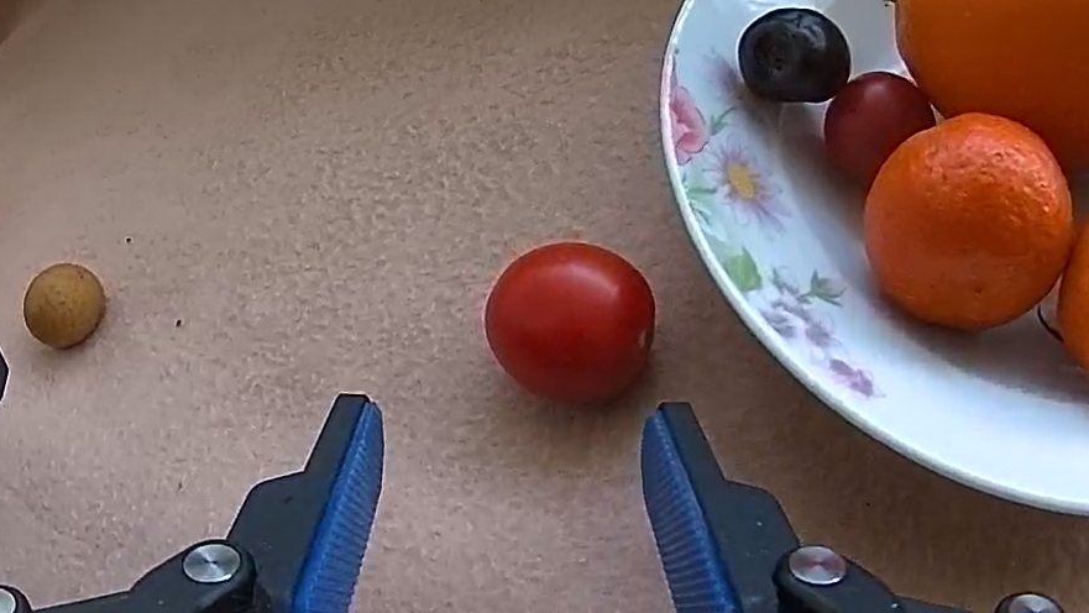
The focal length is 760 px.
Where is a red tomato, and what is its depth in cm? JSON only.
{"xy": [570, 319], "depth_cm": 13.9}
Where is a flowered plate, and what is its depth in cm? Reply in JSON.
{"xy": [995, 408], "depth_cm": 10.4}
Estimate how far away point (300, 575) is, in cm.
7.6
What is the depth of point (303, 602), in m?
0.07
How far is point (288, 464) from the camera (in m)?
0.16
